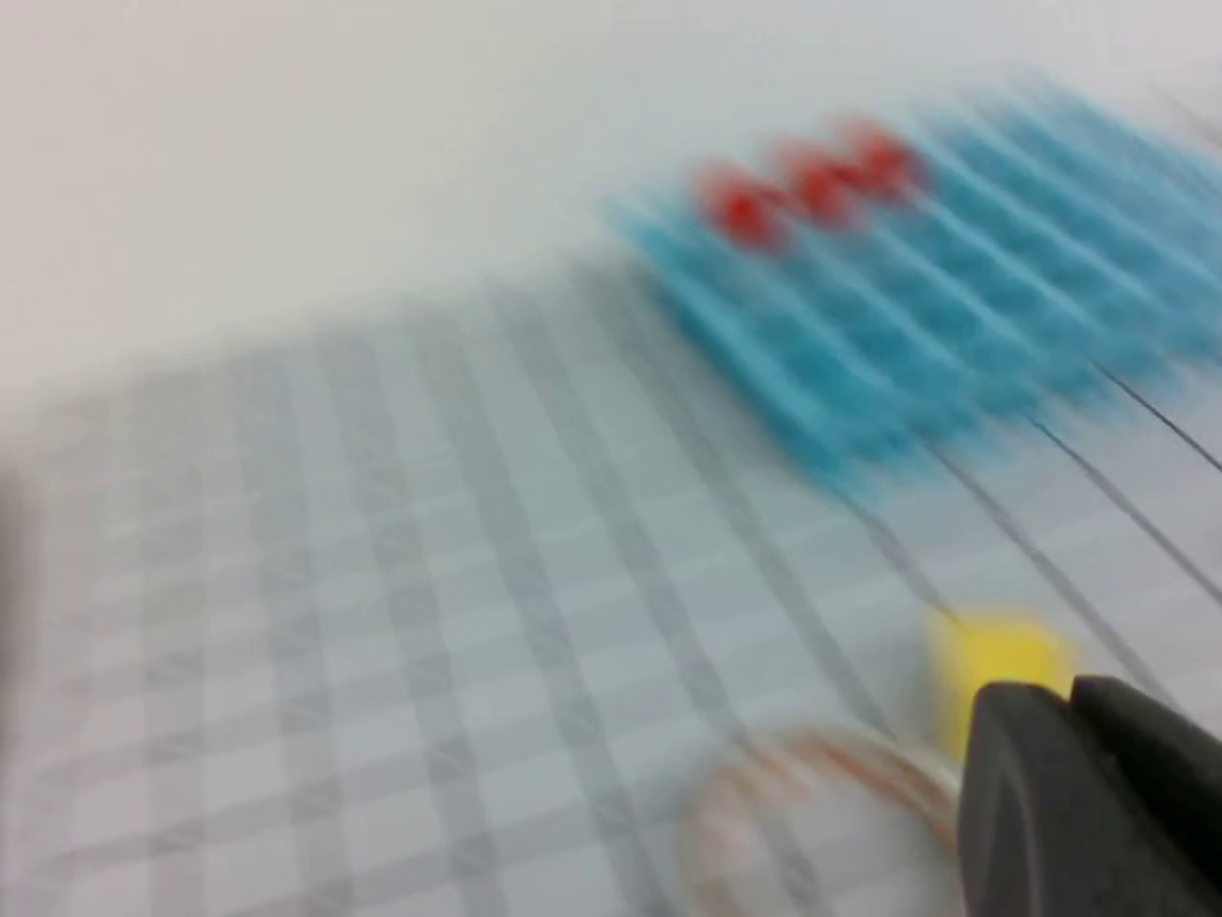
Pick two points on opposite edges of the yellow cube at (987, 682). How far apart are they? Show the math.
Actual size ≈ 4.0 cm
Opposite edges: (939, 688), (1073, 672)
Apparent size = sqrt((1073 - 939)^2 + (688 - 672)^2) = 135 px
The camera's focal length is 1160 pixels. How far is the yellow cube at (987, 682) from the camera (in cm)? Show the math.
Distance = focal length * actual size / apparent size = 1160 * 4.0 / 135 = 34.4 cm
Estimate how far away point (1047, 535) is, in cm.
45.9
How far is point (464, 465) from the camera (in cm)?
53.1
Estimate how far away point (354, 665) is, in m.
0.44
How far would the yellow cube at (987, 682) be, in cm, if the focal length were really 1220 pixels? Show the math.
Distance = focal length * actual size / apparent size = 1220 * 4.0 / 135 = 36.1 cm
